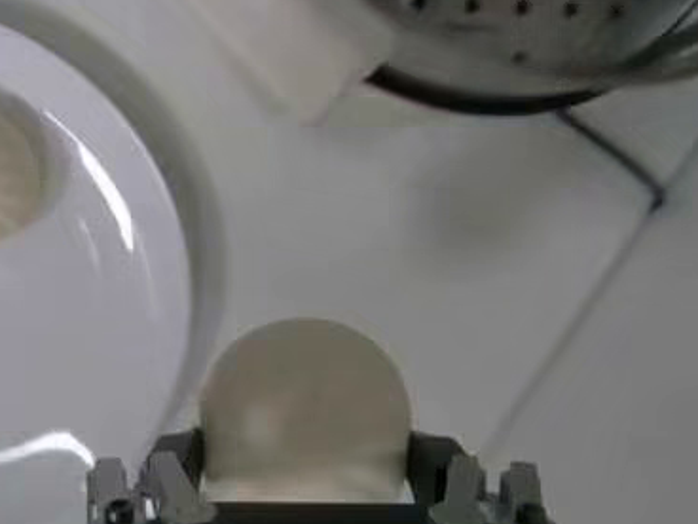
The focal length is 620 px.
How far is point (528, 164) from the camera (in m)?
0.475
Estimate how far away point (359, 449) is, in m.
0.219
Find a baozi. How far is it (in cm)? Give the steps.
Position in the image: (302, 411)
Opposite edges: (200, 410), (410, 410)
Apparent size = 410 - 200 = 210 px
Actual size ≈ 7.7 cm
Depth = focal length · actual size / apparent size = 620 · 7.7 / 210 = 22.7 cm
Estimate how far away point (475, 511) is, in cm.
15.8
